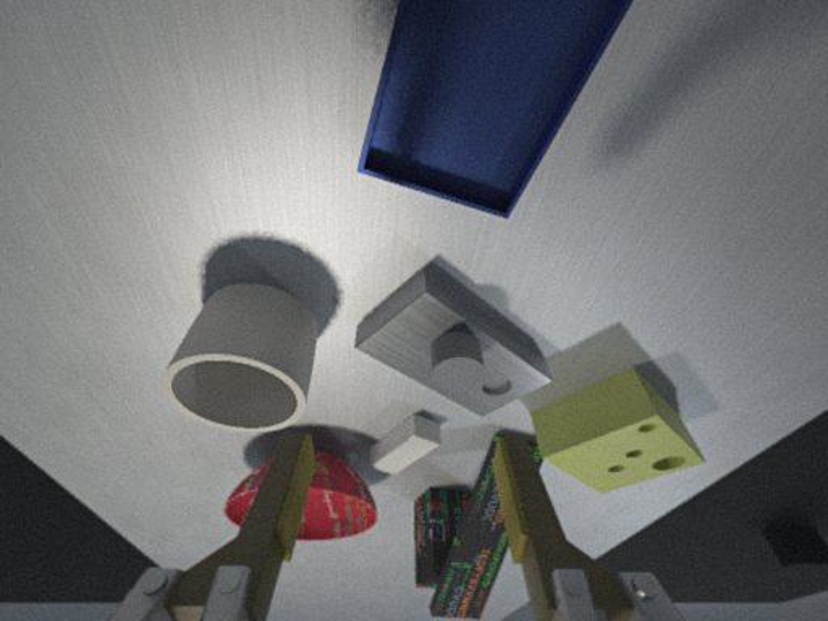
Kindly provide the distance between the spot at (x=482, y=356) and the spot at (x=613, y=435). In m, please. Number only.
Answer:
0.099
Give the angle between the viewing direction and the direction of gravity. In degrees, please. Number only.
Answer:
44
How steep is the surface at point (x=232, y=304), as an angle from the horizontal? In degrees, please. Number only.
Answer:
87
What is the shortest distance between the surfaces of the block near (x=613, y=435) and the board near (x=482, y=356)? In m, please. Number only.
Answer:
0.042
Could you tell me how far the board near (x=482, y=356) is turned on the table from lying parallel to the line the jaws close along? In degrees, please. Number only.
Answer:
42
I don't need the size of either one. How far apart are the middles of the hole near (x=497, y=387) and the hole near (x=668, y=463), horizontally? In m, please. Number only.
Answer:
0.136
